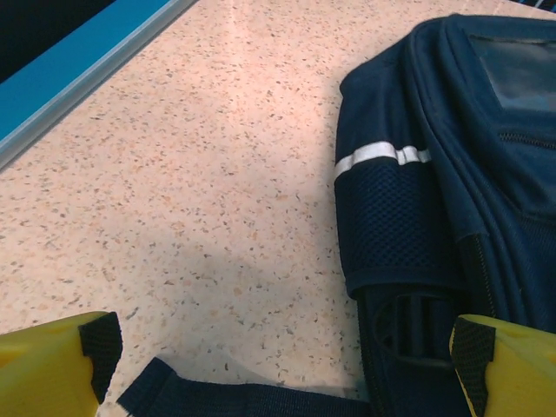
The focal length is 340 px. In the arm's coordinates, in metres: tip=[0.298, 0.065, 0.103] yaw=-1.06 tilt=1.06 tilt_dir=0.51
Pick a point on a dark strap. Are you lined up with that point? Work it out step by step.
Dark strap: at (159, 393)
Where the gripper would land if lowered straight down: (283, 382)
Error right in the picture ≈ -0.058 m
Error up in the picture ≈ -0.006 m
Picture right, in the arm's axes = (cos(yaw), sin(yaw)) = (cos(-1.06), sin(-1.06)) = (0.489, -0.872)
Picture up, in the arm's axes = (-sin(yaw), cos(yaw)) = (0.872, 0.489)
Move = error right · picture right + error up · picture up = -0.058 · (0.489, -0.872) + (-0.006) · (0.872, 0.489) = (-0.034, 0.048) m
Goal = tip + move = (0.298, 0.065) + (-0.034, 0.048) = (0.264, 0.113) m
Distance to move = √((-0.034)² + 0.048²) = 0.059 m
Lined up (within 0.02 m)? 0.059 ≥ 0.02, so no
